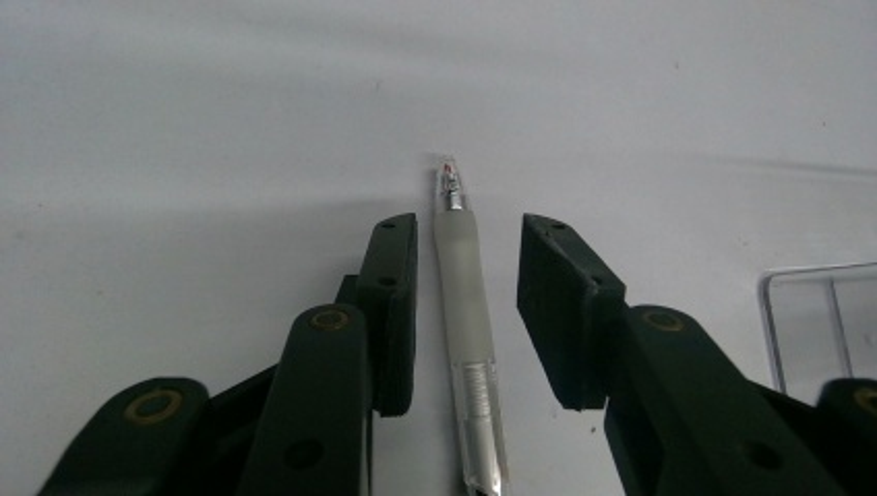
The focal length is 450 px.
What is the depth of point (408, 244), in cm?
9.0
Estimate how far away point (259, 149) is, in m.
0.110
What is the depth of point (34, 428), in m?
0.086
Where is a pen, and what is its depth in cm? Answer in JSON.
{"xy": [456, 230], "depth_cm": 11.8}
